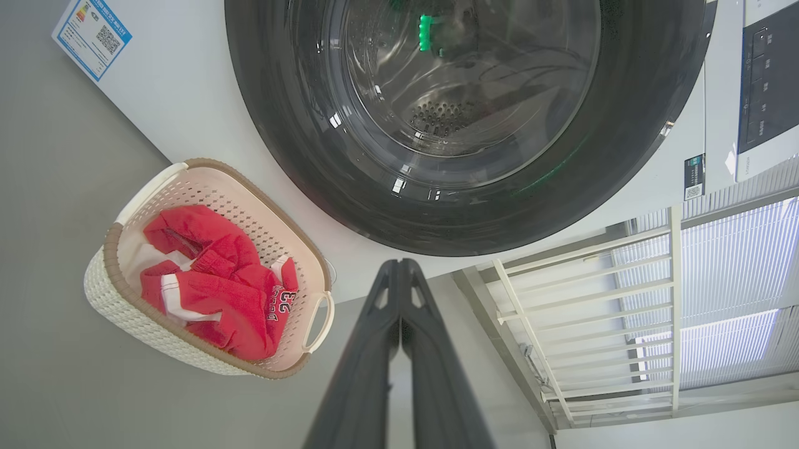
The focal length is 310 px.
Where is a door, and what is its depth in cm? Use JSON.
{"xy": [650, 106], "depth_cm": 29.9}
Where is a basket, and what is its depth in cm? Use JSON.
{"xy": [118, 300], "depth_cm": 28.5}
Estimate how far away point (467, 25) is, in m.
0.334
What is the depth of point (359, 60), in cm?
36.7
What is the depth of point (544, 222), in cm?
38.1
